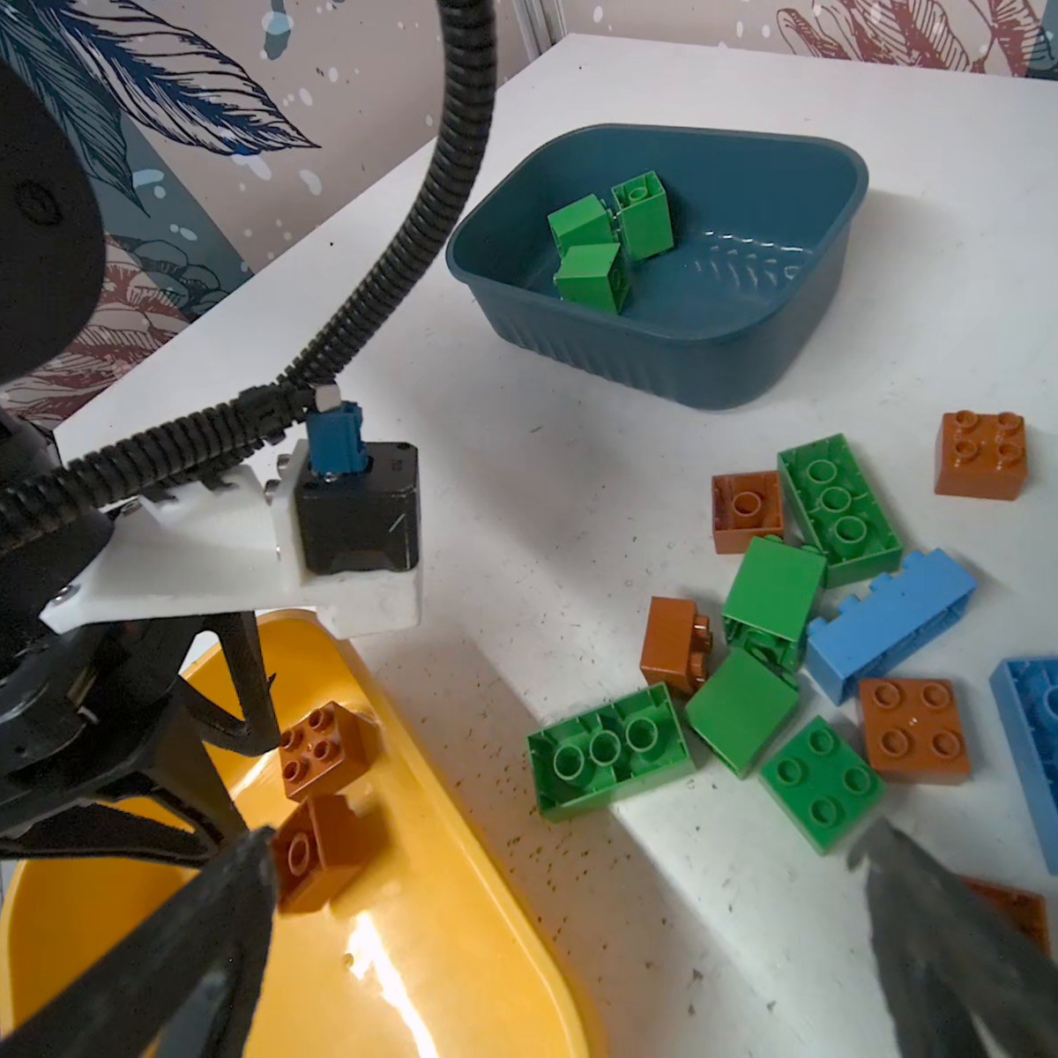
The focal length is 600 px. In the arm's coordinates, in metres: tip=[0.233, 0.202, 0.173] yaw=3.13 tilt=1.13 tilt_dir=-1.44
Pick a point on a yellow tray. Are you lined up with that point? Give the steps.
Yellow tray: at (419, 967)
Going straight down, the gripper lands at: (692, 935)
Offset right in the picture ≈ -0.110 m
Offset up in the picture ≈ -0.007 m
Picture right, in the arm's axes = (cos(yaw), sin(yaw)) = (cos(3.13), sin(3.13)) = (-1.000, 0.012)
Picture up, in the arm's axes = (-sin(yaw), cos(yaw)) = (-0.012, -1.000)
Move = offset right · picture right + offset up · picture up = -0.110 · (-1.000, 0.012) + (-0.007) · (-0.012, -1.000) = (0.110, 0.006) m
Target = tip + move = (0.233, 0.202) + (0.110, 0.006) = (0.343, 0.208) m
Distance to move = √(0.110² + 0.006²) = 0.110 m
Lined up (within 0.02 m)? 0.110 ≥ 0.02, so no
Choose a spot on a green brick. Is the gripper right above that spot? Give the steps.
Green brick: at (818, 780)
Going straight down, the gripper lands at: (692, 935)
Offset right in the picture ≈ 0.054 m
Offset up in the picture ≈ 0.043 m
Picture right, in the arm's axes = (cos(yaw), sin(yaw)) = (cos(3.13), sin(3.13)) = (-1.000, 0.012)
Picture up, in the arm's axes = (-sin(yaw), cos(yaw)) = (-0.012, -1.000)
Move = offset right · picture right + offset up · picture up = 0.054 · (-1.000, 0.012) + 0.043 · (-0.012, -1.000) = (-0.055, -0.042) m
Target = tip + move = (0.233, 0.202) + (-0.055, -0.042) = (0.178, 0.160) m
Distance to move = √((-0.055)² + (-0.042)²) = 0.069 m
Lined up (within 0.02 m)? 0.069 ≥ 0.02, so no
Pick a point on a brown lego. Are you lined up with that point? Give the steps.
Brown lego: at (983, 443)
Going straight down, the gripper lands at: (692, 935)
Offset right in the picture ≈ 0.154 m
Offset up in the picture ≈ 0.169 m
Picture right, in the arm's axes = (cos(yaw), sin(yaw)) = (cos(3.13), sin(3.13)) = (-1.000, 0.012)
Picture up, in the arm's axes = (-sin(yaw), cos(yaw)) = (-0.012, -1.000)
Move = offset right · picture right + offset up · picture up = 0.154 · (-1.000, 0.012) + 0.169 · (-0.012, -1.000) = (-0.156, -0.167) m
Target = tip + move = (0.233, 0.202) + (-0.156, -0.167) = (0.077, 0.035) m
Distance to move = √((-0.156)² + (-0.167)²) = 0.229 m
Lined up (within 0.02 m)? 0.229 ≥ 0.02, so no
